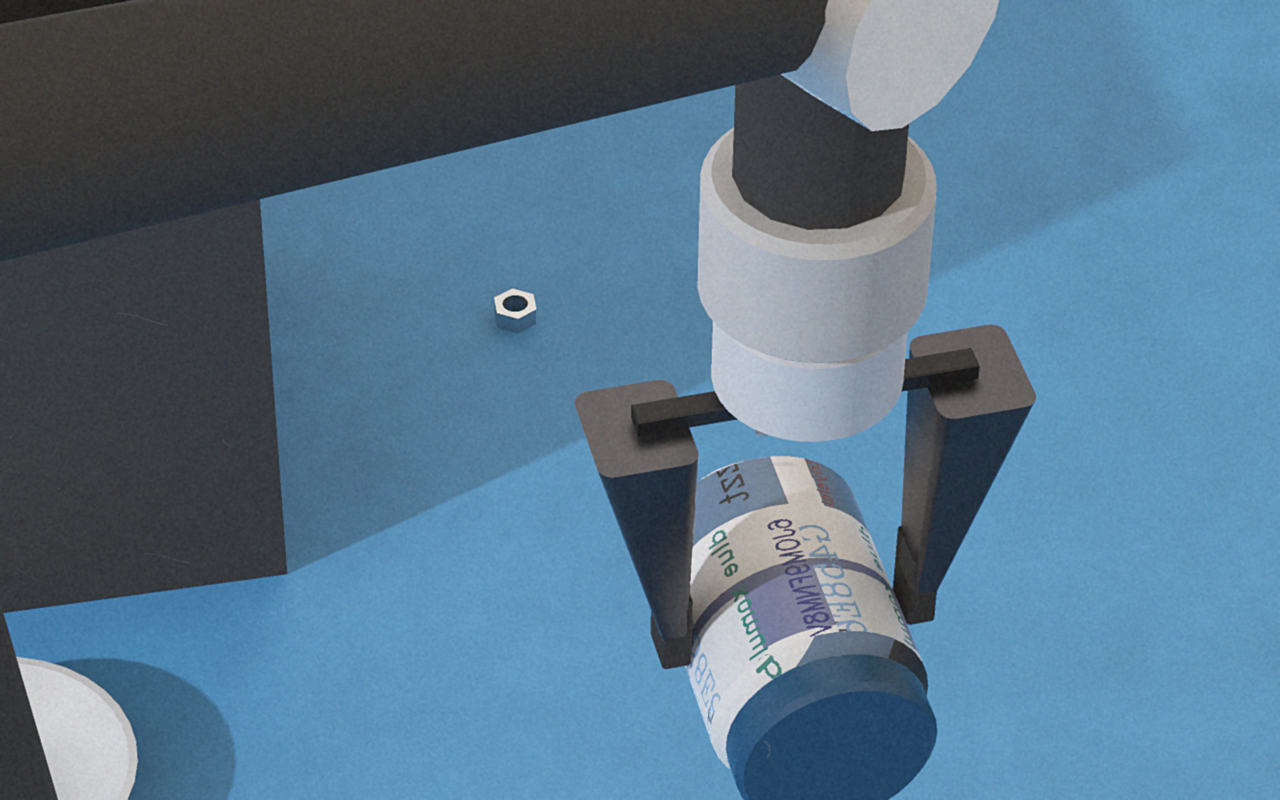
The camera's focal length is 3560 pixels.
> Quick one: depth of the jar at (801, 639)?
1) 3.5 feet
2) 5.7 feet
1
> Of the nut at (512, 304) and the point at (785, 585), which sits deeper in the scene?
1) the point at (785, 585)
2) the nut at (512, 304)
2
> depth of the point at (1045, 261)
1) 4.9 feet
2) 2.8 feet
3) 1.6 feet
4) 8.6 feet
1
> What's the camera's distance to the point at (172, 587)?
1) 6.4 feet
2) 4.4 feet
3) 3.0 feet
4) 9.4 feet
2
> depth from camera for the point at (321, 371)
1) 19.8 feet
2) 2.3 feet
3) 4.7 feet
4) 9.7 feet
3
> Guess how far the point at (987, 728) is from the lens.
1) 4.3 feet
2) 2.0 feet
1
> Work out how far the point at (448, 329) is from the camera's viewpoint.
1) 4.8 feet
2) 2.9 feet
1
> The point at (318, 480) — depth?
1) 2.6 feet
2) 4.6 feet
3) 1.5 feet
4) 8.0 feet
2
